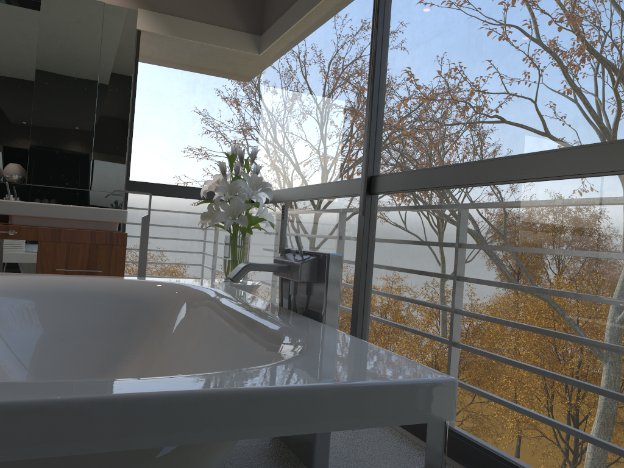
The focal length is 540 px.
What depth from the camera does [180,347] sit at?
2262 millimetres

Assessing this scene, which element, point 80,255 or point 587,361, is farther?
point 587,361

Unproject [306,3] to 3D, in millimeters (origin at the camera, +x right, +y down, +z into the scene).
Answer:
(-37, -1442, 3459)

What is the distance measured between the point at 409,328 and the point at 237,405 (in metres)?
4.11

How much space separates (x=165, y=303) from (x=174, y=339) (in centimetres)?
21

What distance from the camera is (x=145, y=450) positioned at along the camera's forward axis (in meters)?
1.04

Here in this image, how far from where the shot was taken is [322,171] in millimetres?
21128

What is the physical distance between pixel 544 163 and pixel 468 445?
3.26ft

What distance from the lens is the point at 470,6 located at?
3568 mm

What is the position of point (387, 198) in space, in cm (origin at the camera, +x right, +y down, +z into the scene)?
(55, -22, 391)

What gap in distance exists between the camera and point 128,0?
3.90 meters

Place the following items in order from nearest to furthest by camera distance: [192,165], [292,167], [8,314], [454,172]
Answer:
[454,172] → [8,314] → [292,167] → [192,165]

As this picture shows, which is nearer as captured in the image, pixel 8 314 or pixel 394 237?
pixel 8 314

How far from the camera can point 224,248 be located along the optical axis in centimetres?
304

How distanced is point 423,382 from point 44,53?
362 cm

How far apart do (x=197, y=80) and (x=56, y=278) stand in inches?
184

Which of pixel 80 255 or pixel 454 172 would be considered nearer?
pixel 454 172

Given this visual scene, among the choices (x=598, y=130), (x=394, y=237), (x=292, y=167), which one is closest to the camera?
(x=394, y=237)

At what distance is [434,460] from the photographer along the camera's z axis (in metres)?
1.11

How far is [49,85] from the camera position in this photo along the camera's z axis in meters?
3.67

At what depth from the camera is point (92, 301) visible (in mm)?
2427

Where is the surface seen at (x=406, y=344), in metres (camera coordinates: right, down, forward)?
(8.35, 10.29, 47.95)

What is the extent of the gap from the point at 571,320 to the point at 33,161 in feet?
38.5
